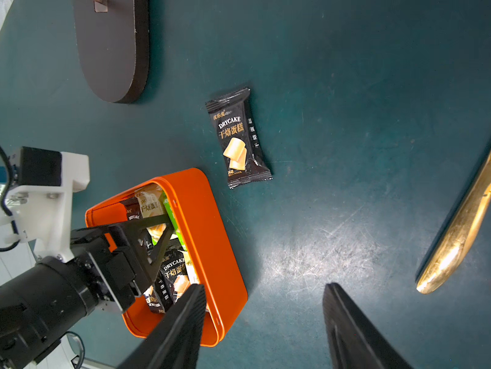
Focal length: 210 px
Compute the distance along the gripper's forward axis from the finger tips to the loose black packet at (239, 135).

143 mm

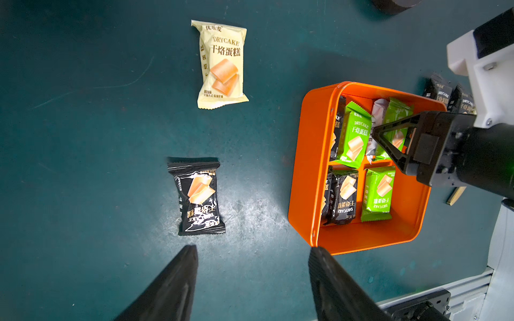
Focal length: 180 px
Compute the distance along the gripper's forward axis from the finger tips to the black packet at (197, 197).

90 mm

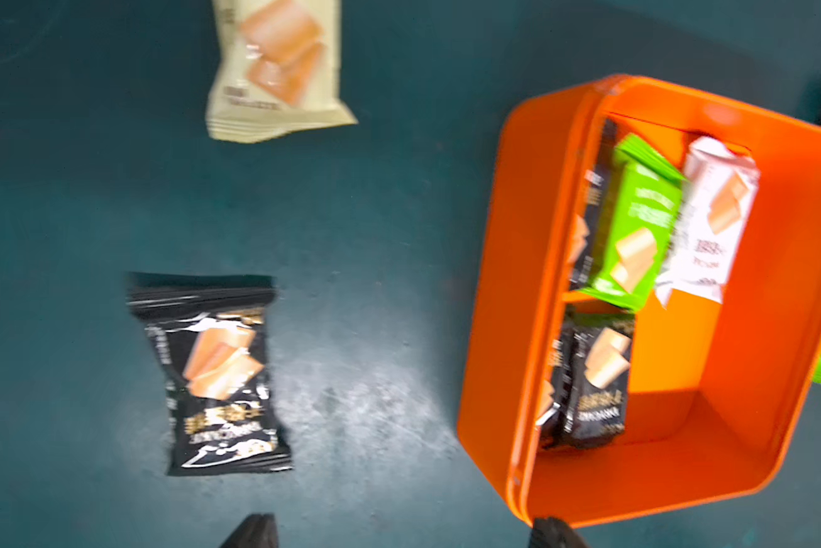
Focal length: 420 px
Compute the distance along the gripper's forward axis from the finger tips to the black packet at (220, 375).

76 mm

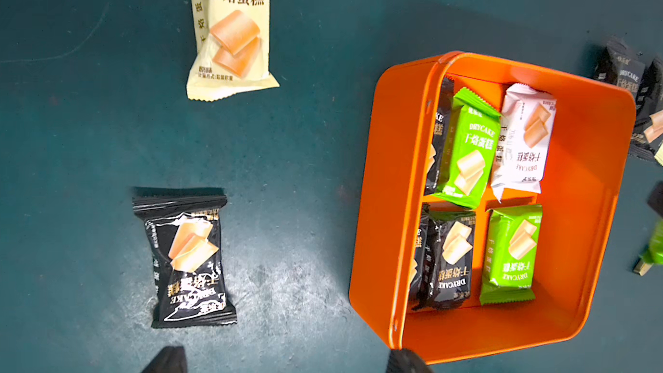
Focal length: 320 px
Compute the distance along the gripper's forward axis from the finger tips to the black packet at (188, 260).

89 mm

